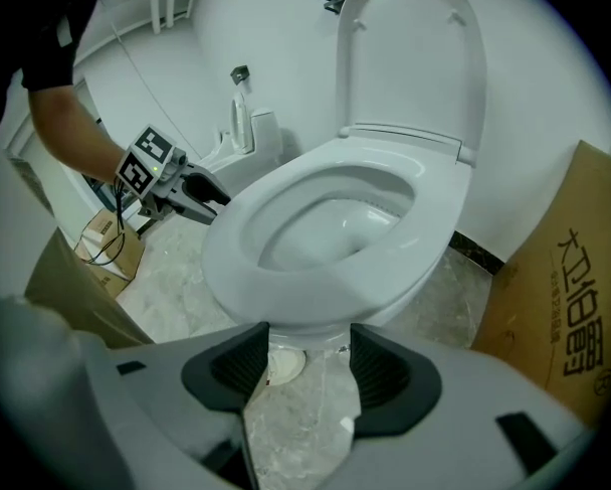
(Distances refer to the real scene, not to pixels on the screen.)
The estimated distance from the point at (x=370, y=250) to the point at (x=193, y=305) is 36.6 in.
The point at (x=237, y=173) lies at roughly 37.7 in from the camera.
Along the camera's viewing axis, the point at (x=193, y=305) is 27.0 in out.
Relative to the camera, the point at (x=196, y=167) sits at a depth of 9.4 in.
